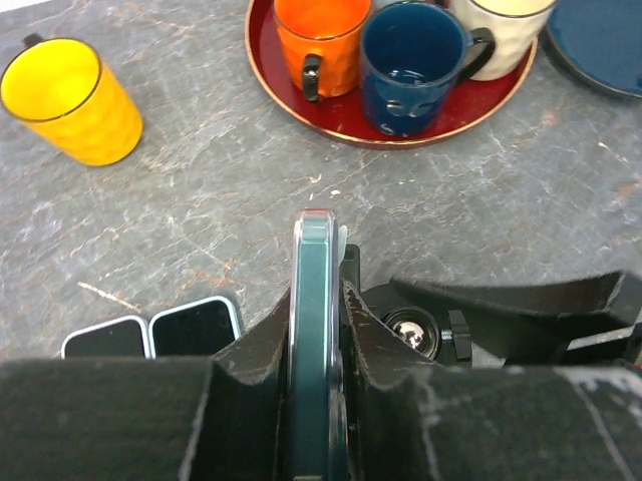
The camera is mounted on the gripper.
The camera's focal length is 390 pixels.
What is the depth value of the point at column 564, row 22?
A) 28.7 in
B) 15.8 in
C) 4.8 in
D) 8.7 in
B
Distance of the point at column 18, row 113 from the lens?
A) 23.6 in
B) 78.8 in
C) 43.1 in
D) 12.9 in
D
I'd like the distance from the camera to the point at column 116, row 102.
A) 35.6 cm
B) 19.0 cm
A
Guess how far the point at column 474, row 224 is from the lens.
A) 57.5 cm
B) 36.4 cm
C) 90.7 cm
B
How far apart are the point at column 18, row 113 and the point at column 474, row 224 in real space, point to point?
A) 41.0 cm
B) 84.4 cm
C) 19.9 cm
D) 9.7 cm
A
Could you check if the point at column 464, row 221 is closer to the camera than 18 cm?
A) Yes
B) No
B
